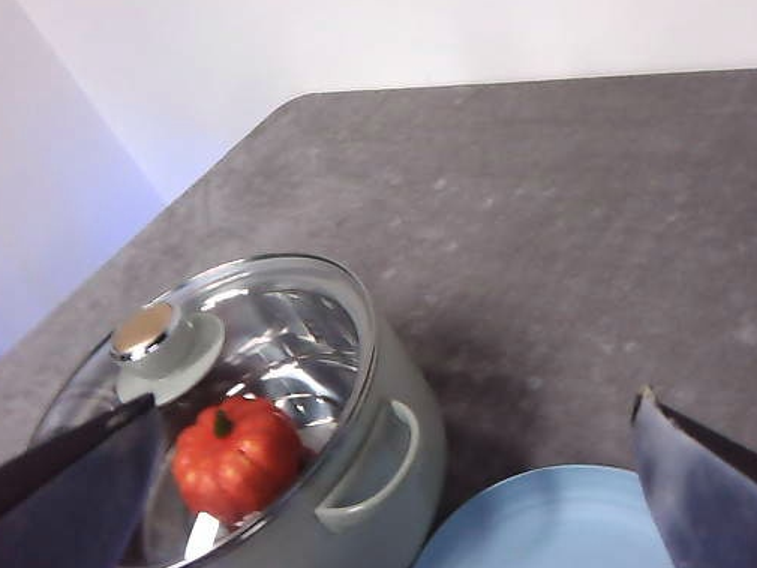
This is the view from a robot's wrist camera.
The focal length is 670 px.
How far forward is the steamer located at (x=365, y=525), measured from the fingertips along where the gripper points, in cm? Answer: 17.0 cm.
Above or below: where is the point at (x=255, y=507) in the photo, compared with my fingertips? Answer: Below.
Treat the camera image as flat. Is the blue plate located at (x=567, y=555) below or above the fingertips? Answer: Below.
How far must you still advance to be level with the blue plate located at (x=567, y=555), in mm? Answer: 192 mm.
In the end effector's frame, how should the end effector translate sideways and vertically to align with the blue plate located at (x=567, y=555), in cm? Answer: 9.8 cm right / 21.7 cm down.
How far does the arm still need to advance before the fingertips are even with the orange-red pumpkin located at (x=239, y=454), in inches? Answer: 9.0 in.
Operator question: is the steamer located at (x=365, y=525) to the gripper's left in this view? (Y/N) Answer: Y.
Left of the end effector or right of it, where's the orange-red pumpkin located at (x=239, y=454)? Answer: Left.
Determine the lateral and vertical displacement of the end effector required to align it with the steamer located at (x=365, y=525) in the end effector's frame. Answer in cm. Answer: 1.7 cm left / 17.6 cm down.
